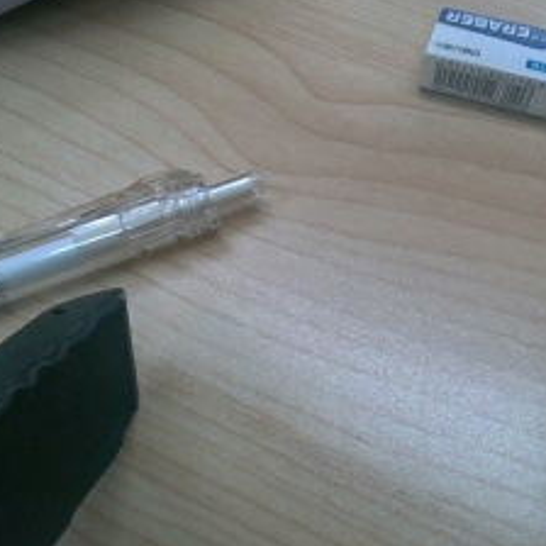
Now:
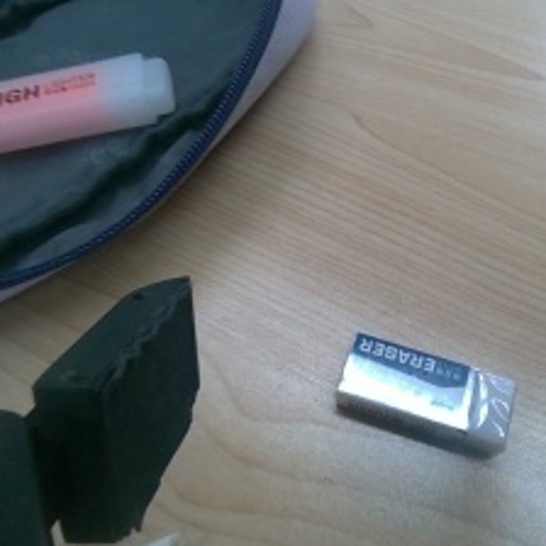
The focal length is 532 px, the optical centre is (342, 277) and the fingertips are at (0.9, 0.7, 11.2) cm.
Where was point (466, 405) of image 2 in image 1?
out of view
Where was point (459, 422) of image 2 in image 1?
out of view
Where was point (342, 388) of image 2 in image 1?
[429, 52]
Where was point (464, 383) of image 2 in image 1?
out of view
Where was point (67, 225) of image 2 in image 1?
out of view
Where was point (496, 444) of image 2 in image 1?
out of view
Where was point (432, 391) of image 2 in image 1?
[528, 53]
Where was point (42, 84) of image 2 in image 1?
out of view
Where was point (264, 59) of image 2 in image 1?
out of view
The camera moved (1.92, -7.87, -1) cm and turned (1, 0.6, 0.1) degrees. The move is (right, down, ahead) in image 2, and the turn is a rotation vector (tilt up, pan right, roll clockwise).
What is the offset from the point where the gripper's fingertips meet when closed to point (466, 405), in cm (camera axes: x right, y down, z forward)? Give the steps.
Match in image 1: out of view, so can't triangulate
Depth by eye: about 13.2 cm
Right of the camera = (x - centre x) * depth / focal length = (466 - 342) * 13.2 / 532 = 3.1 cm
Down from the camera = (y - centre y) * depth / focal length = (405 - 277) * 13.2 / 532 = 3.2 cm
From the fingertips = (right, down, depth) - fingertips = (3.1, 3.2, 13.2) - (0.9, 0.7, 11.2) = (2.2, 2.5, 2.0) cm
Between the fingers? no
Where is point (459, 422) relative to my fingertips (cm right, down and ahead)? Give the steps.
Match in image 1: out of view, so can't triangulate
Depth by eye: about 13.1 cm
Right of the camera = (x - centre x) * depth / focal length = (459 - 342) * 13.1 / 532 = 2.9 cm
Down from the camera = (y - centre y) * depth / focal length = (422 - 277) * 13.1 / 532 = 3.6 cm
From the fingertips = (right, down, depth) - fingertips = (2.9, 3.6, 13.1) - (0.9, 0.7, 11.2) = (2.0, 2.9, 1.9) cm
Between the fingers? no
